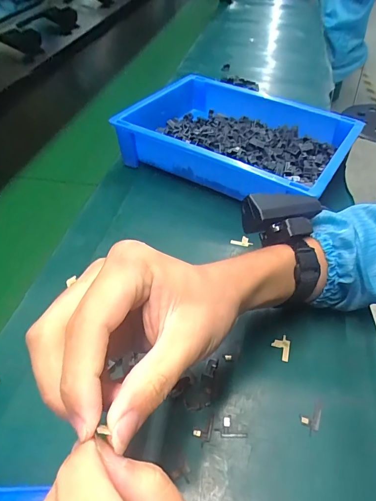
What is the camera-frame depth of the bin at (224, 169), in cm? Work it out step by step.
Edge pixels: (112, 116), (333, 177)
Actual size across the view ≈ 35.0 cm
Apparent size = √((333 - 112)² + (177 - 116)²) = 229 px
Focal length ≈ 350 px
Distance from the camera = focal length × actual size / apparent size = 350 × 35.0 / 229 = 53.5 cm
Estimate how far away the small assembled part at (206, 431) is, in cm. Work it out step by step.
Edge pixels: (210, 417), (209, 441)
Actual size across the view ≈ 1.9 cm
Apparent size = √((210 - 209)² + (441 - 417)²) = 24 px
Distance from the camera = focal length × actual size / apparent size = 350 × 1.9 / 24 = 27.7 cm
